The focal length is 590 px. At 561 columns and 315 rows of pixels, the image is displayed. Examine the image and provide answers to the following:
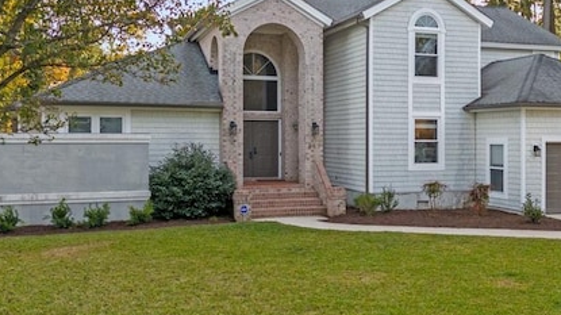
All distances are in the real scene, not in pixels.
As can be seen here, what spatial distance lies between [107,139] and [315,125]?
569 cm

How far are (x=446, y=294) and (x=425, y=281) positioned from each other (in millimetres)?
670

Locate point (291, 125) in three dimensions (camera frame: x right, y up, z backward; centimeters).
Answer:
(35, 102, -1870)

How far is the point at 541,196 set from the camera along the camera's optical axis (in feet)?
48.8

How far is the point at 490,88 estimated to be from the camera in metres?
16.9

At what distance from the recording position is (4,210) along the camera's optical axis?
14.0 metres

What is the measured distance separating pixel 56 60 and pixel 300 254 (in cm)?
549

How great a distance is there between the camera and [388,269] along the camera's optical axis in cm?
897

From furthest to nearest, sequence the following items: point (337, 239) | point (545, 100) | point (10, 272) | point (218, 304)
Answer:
point (545, 100), point (337, 239), point (10, 272), point (218, 304)

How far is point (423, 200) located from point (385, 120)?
8.26 ft

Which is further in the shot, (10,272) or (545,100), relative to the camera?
(545,100)

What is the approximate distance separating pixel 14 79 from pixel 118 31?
123 centimetres

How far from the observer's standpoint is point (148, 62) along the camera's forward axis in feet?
23.5

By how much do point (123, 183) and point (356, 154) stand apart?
634 cm

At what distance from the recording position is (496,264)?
918 centimetres

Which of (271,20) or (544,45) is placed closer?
(271,20)

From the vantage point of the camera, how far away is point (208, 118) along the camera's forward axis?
1718cm

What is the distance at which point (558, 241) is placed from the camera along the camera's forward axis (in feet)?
36.8

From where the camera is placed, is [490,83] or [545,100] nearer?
[545,100]

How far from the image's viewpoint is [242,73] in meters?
17.4

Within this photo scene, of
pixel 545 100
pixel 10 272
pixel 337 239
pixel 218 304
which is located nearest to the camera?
pixel 218 304

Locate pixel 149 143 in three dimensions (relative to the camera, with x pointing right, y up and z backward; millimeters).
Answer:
(-3387, 357, -15774)

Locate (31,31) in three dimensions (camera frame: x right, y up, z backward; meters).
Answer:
(-2.40, 1.22, -5.94)
